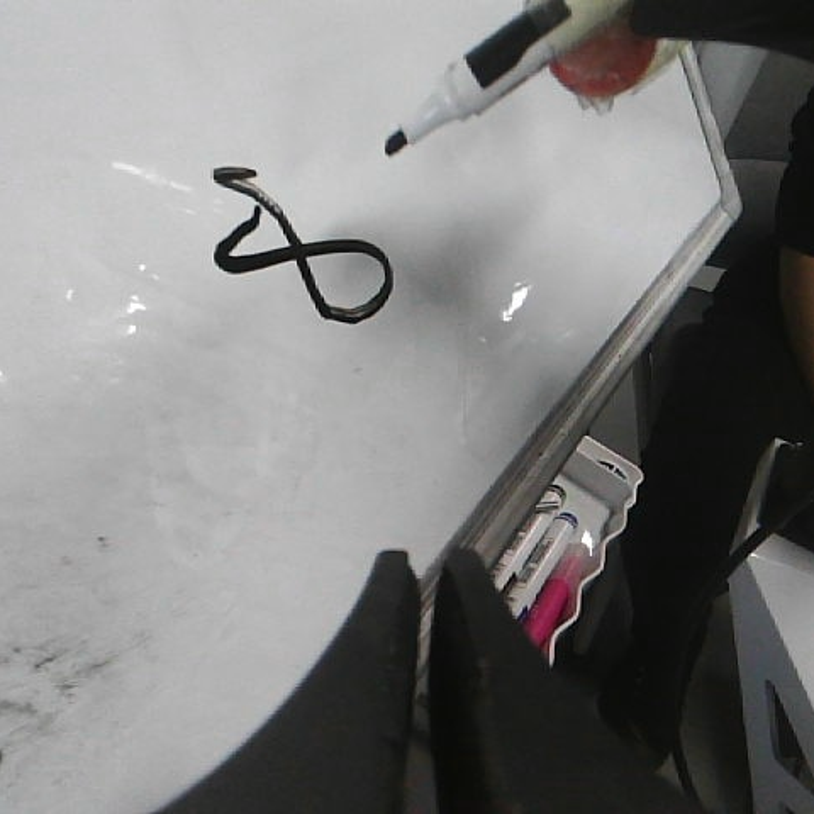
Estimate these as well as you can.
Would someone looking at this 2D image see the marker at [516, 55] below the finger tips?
No
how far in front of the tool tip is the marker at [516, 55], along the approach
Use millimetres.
132 millimeters
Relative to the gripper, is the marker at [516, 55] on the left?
No
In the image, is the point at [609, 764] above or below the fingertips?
Below
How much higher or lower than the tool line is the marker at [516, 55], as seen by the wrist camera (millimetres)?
Up 73 millimeters
